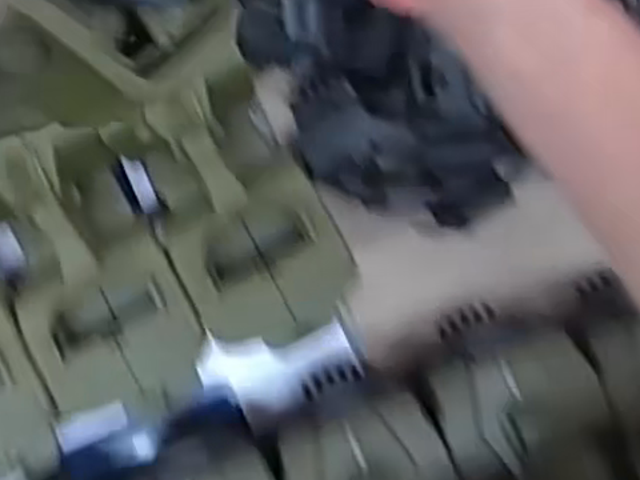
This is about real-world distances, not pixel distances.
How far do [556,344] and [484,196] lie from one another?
0.263 ft

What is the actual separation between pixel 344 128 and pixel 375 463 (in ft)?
0.546

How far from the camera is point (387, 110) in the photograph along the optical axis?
464 millimetres

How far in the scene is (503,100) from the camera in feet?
0.979

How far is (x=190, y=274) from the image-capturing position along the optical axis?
0.422m

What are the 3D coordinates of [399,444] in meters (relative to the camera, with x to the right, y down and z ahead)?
(0.036, 0.095, 0.430)

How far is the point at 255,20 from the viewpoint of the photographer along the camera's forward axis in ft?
1.566

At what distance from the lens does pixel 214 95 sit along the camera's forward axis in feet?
1.392

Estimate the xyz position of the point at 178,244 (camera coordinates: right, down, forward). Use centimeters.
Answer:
(-7.0, 0.2, 43.0)

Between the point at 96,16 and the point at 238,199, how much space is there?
0.180m

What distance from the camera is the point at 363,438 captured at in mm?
429

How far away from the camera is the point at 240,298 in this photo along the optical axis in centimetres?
42.8

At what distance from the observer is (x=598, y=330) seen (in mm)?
452

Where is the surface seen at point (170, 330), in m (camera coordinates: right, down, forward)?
(-0.072, 0.042, 0.422)

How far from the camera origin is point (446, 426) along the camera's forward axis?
1.417 ft

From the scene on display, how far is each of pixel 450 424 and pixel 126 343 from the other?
0.520 feet

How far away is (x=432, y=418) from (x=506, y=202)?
0.114 metres

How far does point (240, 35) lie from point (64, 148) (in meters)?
0.118
